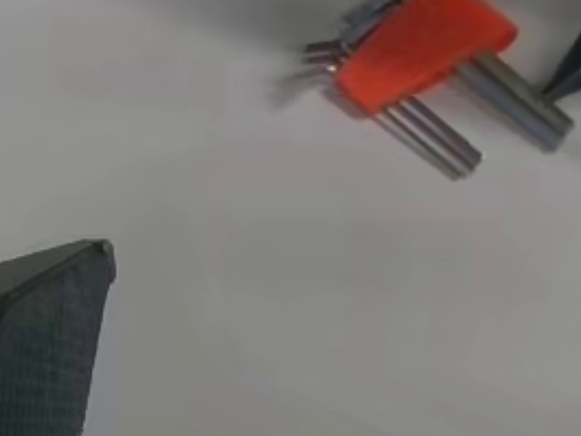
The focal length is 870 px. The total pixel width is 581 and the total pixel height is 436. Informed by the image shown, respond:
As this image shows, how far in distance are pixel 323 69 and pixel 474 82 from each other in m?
0.040

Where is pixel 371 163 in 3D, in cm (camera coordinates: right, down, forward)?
(2.0, -1.3, 21.2)

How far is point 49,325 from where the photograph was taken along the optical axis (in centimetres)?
8.4

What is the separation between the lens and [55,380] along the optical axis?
8.5 centimetres

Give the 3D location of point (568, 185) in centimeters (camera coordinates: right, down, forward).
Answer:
(6.7, -0.8, 20.5)

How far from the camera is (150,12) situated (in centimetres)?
24.1

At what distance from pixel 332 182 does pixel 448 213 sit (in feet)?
0.094

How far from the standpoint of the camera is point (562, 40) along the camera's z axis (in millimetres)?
230

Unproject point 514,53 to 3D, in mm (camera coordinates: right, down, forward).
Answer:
(60, -44, 228)

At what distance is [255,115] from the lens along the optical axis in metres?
0.220

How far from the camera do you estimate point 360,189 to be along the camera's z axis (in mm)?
207

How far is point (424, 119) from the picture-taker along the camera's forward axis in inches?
8.56

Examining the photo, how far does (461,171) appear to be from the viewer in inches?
8.20

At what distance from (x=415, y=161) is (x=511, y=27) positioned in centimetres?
4.7

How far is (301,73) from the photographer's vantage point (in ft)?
0.746
